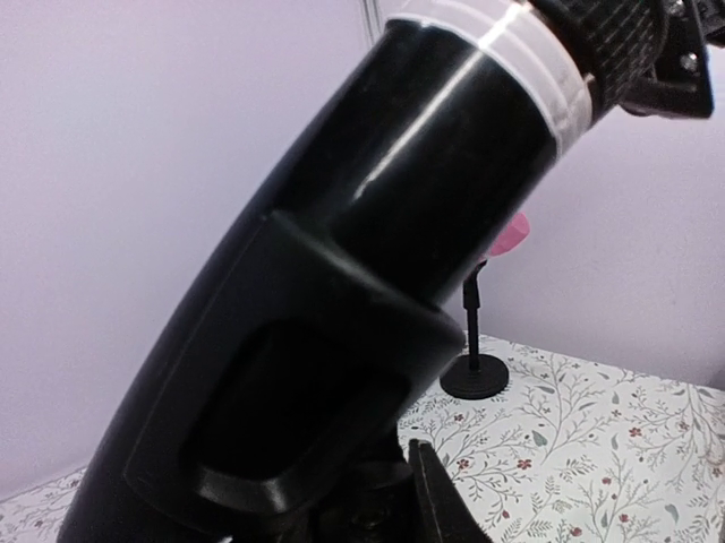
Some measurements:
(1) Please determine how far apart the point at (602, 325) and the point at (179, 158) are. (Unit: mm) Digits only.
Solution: 750
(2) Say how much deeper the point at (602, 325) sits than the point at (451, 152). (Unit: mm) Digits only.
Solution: 528
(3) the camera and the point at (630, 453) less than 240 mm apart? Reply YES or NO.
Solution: NO
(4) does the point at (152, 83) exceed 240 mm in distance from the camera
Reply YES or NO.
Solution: YES
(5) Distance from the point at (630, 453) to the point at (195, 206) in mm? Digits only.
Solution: 705
